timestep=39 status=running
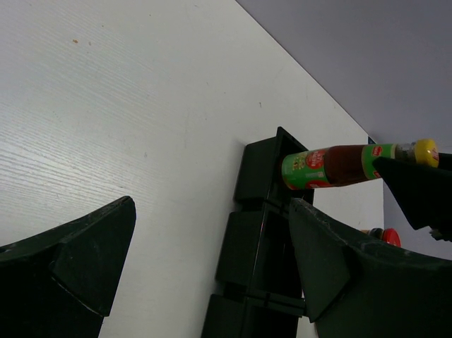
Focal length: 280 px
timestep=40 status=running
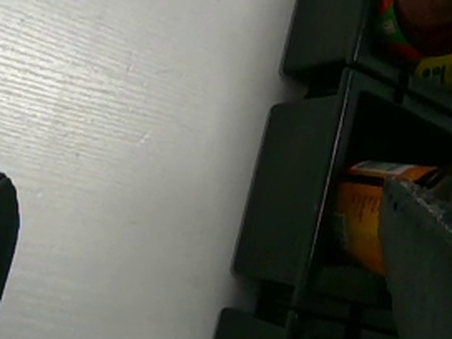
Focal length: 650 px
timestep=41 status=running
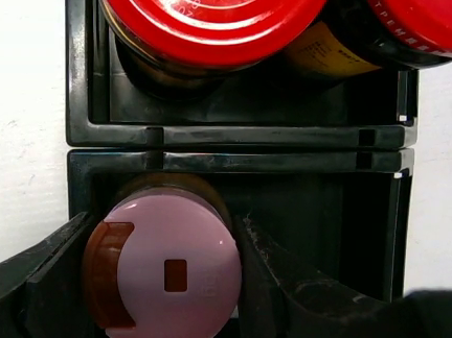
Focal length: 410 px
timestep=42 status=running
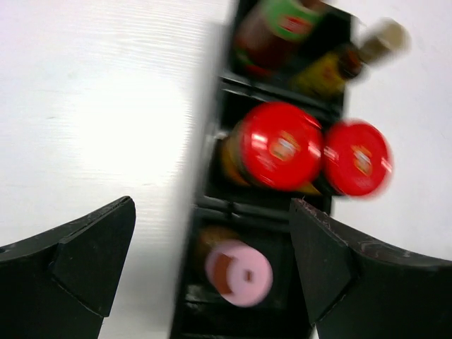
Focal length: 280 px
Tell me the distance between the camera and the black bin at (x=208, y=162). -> The photo places the black bin at (x=208, y=162) at a depth of 0.255 metres.
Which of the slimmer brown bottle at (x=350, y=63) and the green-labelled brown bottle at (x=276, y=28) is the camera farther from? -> Measured from the camera, the farther of the slimmer brown bottle at (x=350, y=63) and the green-labelled brown bottle at (x=276, y=28) is the slimmer brown bottle.
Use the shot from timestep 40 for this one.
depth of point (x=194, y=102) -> The range from the camera to point (x=194, y=102) is 0.366 metres.
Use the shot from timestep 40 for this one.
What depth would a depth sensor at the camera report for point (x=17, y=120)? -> The depth at point (x=17, y=120) is 0.316 metres.
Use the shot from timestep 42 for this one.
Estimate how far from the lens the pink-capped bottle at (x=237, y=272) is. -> The depth of the pink-capped bottle at (x=237, y=272) is 0.223 metres.
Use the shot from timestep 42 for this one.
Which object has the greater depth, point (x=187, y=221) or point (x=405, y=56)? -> Depth comparison of point (x=187, y=221) and point (x=405, y=56): the farther is point (x=405, y=56).
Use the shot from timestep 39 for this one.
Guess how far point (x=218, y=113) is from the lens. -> The range from the camera to point (x=218, y=113) is 0.445 metres.
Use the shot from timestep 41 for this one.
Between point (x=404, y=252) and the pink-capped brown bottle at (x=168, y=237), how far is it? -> The distance from the pink-capped brown bottle at (x=168, y=237) to point (x=404, y=252) is 0.169 metres.
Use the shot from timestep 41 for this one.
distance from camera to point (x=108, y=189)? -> The z-distance from the camera to point (x=108, y=189) is 0.166 metres.
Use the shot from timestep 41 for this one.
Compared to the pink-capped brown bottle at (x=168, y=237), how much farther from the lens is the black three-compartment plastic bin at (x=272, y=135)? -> The black three-compartment plastic bin at (x=272, y=135) sits deeper in the scene than the pink-capped brown bottle at (x=168, y=237), by 0.057 metres.
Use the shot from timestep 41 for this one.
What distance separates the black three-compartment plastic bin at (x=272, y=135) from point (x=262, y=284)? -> From the black three-compartment plastic bin at (x=272, y=135) to point (x=262, y=284) it is 0.093 metres.
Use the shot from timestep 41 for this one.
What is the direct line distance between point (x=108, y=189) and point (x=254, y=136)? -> The Euclidean distance from point (x=108, y=189) to point (x=254, y=136) measures 0.064 metres.
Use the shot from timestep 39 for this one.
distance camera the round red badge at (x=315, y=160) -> From where the picture was taken, the round red badge at (x=315, y=160) is about 0.354 metres away.
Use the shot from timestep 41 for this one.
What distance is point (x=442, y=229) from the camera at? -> In camera coordinates, point (x=442, y=229) has a depth of 0.281 metres.
